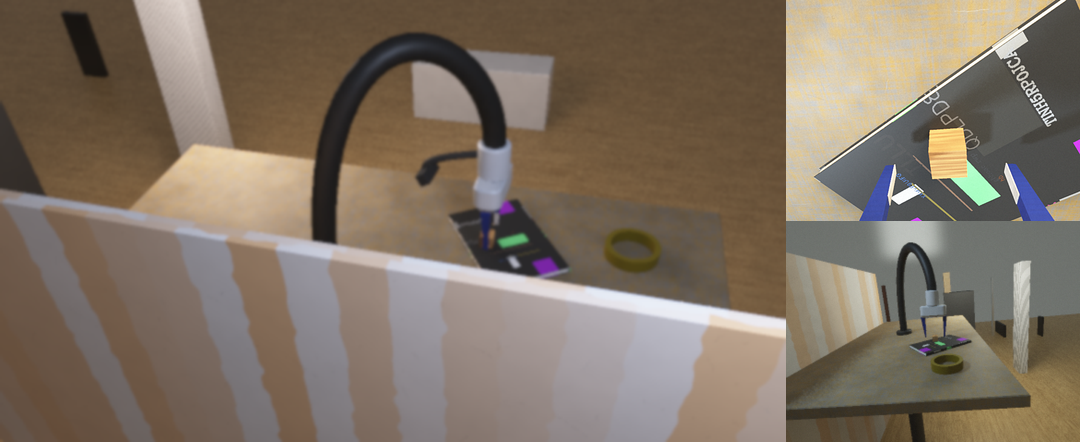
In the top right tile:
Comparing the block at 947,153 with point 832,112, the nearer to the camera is the block at 947,153.
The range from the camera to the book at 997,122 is 154 millimeters.
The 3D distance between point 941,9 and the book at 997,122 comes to 82 millimeters.
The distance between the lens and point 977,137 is 161 millimeters.
